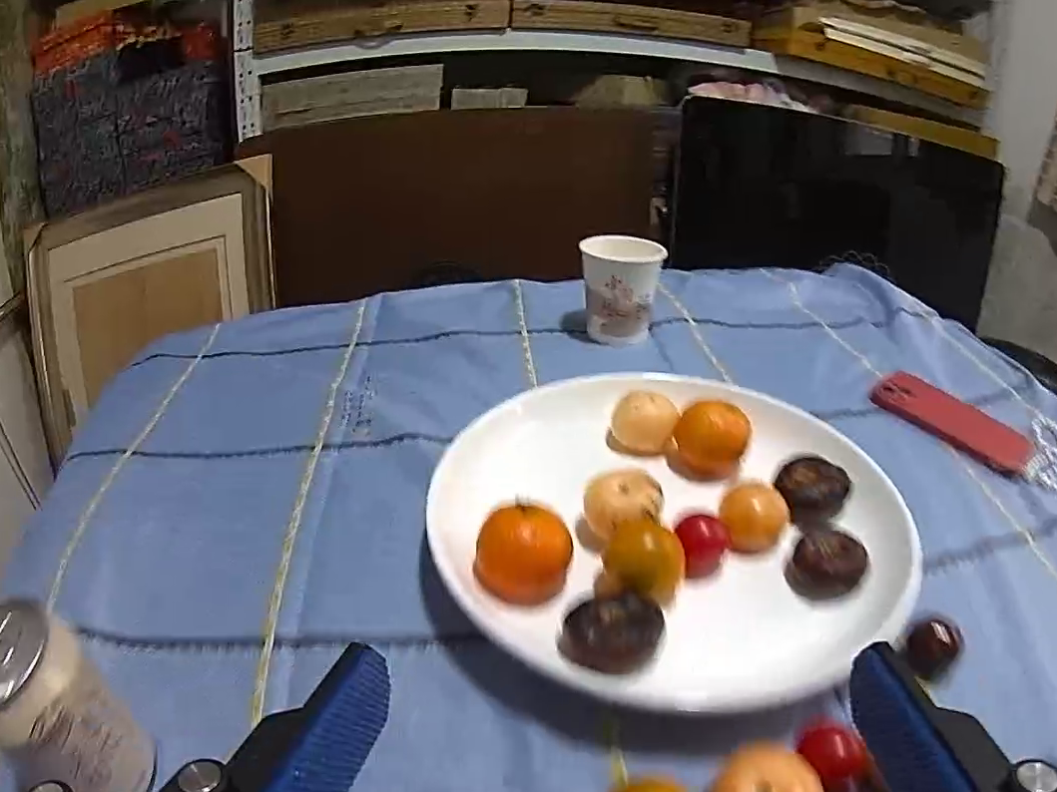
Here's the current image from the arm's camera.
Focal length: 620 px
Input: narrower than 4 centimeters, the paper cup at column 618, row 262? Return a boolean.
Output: false
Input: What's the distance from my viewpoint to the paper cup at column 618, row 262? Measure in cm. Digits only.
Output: 46.8
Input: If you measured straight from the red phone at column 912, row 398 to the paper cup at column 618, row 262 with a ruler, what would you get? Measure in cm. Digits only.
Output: 27.1
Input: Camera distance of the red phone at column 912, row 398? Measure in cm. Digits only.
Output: 47.7
